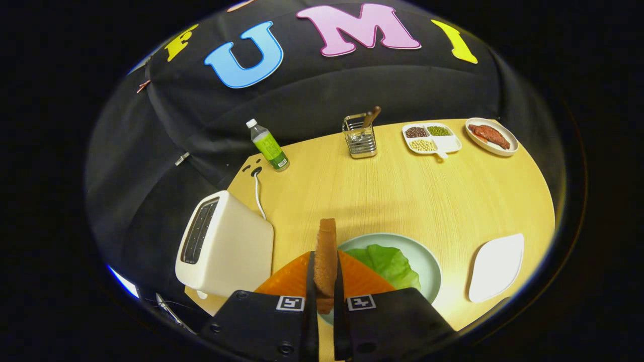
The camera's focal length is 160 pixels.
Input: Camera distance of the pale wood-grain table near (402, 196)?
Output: 320 mm.
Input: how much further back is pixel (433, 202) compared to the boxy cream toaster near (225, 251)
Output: 89 mm.
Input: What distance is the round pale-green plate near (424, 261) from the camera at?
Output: 204 mm.
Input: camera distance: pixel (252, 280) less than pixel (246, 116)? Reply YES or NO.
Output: YES.
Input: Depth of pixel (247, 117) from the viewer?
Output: 607 mm.
